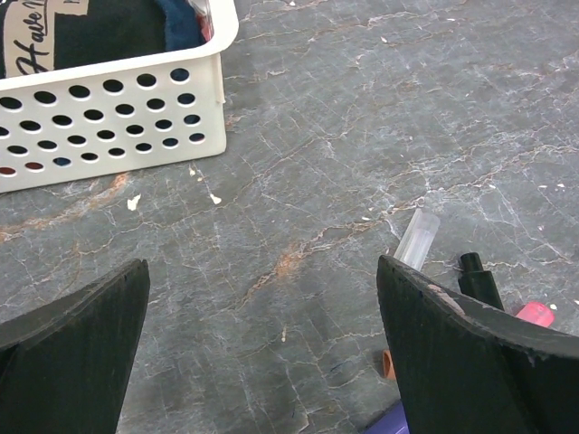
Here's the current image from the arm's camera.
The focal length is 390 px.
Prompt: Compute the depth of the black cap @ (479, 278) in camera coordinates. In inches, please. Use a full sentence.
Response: The estimated depth of the black cap @ (479, 278) from the camera is 8in.

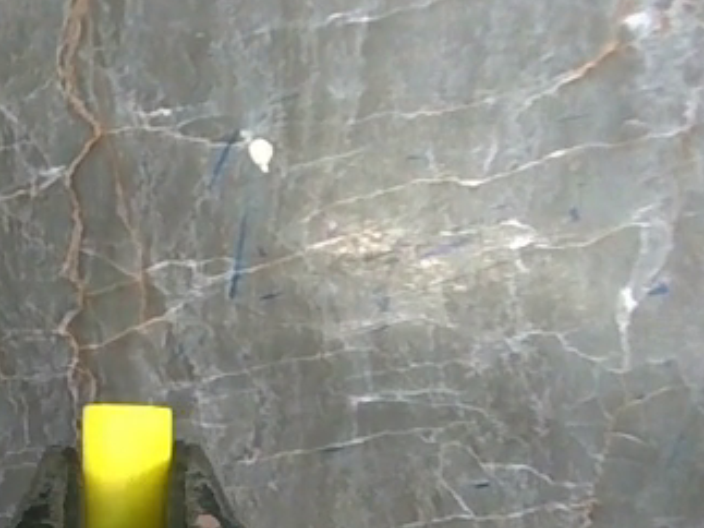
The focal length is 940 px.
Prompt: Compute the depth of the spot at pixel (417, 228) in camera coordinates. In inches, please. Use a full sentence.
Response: The estimated depth of the spot at pixel (417, 228) from the camera is 6in.

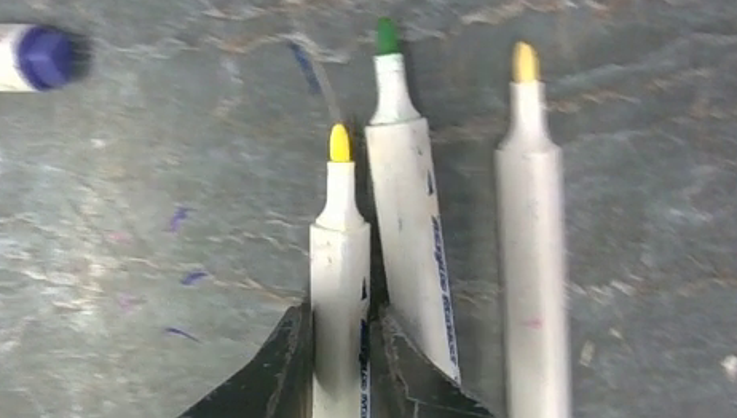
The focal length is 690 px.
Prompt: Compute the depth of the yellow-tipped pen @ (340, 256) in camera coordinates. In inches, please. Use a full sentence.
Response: The estimated depth of the yellow-tipped pen @ (340, 256) from the camera is 6in.

